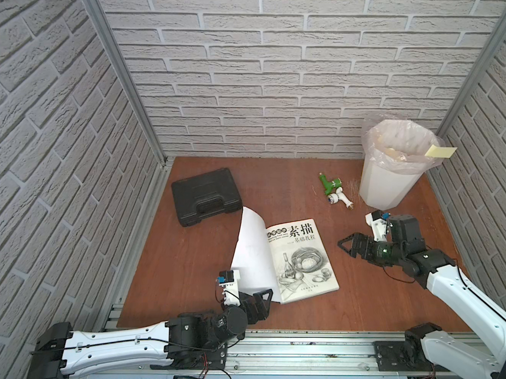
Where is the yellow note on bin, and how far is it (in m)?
(435, 152), 0.878 m
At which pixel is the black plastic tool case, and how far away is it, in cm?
(197, 198), 102.1 cm
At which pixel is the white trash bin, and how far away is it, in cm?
(394, 164), 84.3 cm
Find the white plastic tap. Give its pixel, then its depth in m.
(339, 195), 1.083 m
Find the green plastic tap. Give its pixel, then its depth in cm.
(331, 187), 111.7 cm
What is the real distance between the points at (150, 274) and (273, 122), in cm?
71.0
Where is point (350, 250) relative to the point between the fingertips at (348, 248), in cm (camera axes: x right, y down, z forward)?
-1.7, -1.4, -9.1
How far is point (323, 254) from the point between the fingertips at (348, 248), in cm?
12.3
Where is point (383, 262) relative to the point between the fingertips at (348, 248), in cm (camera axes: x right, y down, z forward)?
6.4, 1.3, -11.1
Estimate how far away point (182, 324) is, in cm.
60.1
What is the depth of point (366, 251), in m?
0.721
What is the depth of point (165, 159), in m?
1.248
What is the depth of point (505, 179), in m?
0.828
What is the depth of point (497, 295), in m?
0.862
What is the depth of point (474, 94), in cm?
96.7
